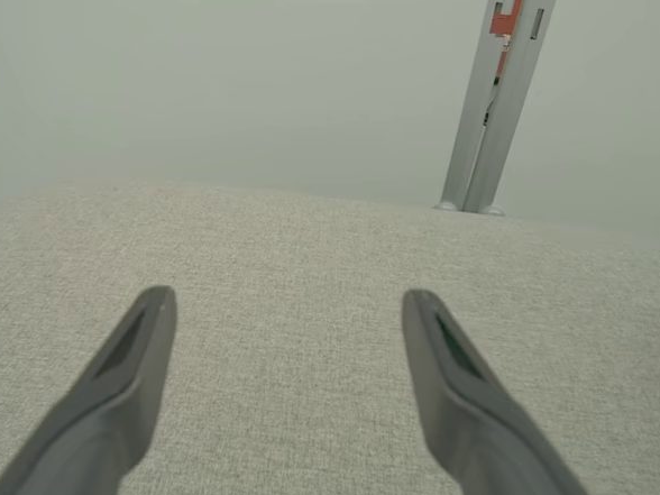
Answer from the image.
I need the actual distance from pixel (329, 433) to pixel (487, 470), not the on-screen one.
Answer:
The estimated distance from pixel (487, 470) to pixel (329, 433) is 6.9 in.
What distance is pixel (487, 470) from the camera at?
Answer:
The camera sees pixel (487, 470) at a depth of 2.9 in.
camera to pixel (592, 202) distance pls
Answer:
The camera's distance to pixel (592, 202) comes out to 31.5 in.
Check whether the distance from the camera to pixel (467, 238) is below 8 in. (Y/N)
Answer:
N.
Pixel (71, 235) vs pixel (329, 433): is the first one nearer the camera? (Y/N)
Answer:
N.
